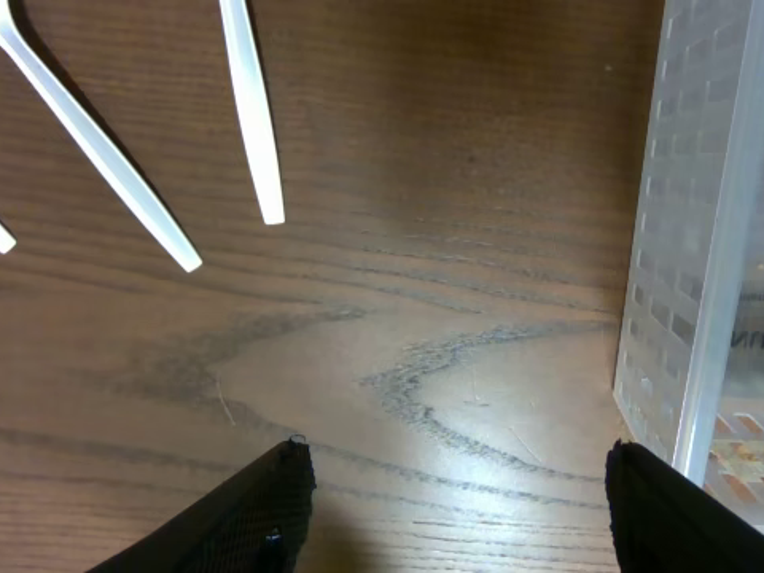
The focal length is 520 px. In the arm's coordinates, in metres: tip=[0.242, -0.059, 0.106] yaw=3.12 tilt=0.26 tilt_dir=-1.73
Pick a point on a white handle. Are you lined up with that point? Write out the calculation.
White handle: pixel (244, 58)
Spot straight below the gripper: (442, 311)
Error right in the picture ~ -0.073 m
Error up in the picture ~ 0.095 m
Picture right, in the arm's axes = (cos(yaw), sin(yaw)) = (cos(3.12), sin(3.12)) = (-1.000, 0.022)
Picture up, in the arm's axes = (-sin(yaw), cos(yaw)) = (-0.022, -1.000)
Move = error right * picture right + error up * picture up = -0.073 * (-1.000, 0.022) + 0.095 * (-0.022, -1.000) = (0.071, -0.097) m
New position = tip + move = (0.242, -0.059) + (0.071, -0.097) = (0.313, -0.156) m
Distance to move = sqrt(0.071**2 + (-0.097)**2) = 0.120 m
Lined up (within 0.02 m)? 0.120 >= 0.02, so no
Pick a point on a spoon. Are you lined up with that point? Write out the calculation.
Spoon: pixel (155, 215)
Spot straight below the gripper: (442, 311)
Error right in the picture ~ -0.112 m
Error up in the picture ~ 0.039 m
Picture right, in the arm's axes = (cos(yaw), sin(yaw)) = (cos(3.12), sin(3.12)) = (-1.000, 0.022)
Picture up, in the arm's axes = (-sin(yaw), cos(yaw)) = (-0.022, -1.000)
Move = error right * picture right + error up * picture up = -0.112 * (-1.000, 0.022) + 0.039 * (-0.022, -1.000) = (0.111, -0.041) m
New position = tip + move = (0.242, -0.059) + (0.111, -0.041) = (0.353, -0.100) m
Distance to move = sqrt(0.111**2 + (-0.041)**2) = 0.118 m
Lined up (within 0.02 m)? 0.118 >= 0.02, so no
